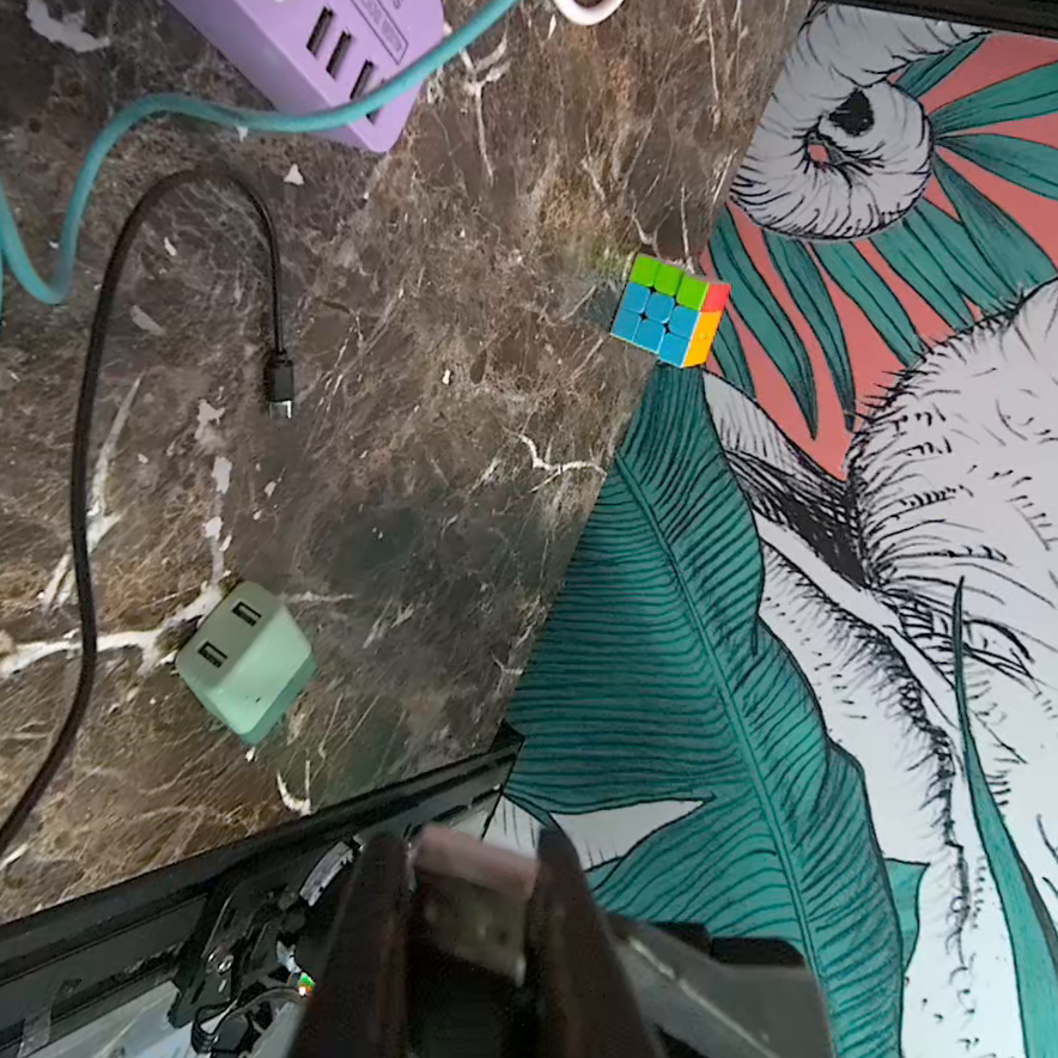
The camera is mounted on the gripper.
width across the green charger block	0.05 m
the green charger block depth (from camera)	0.29 m
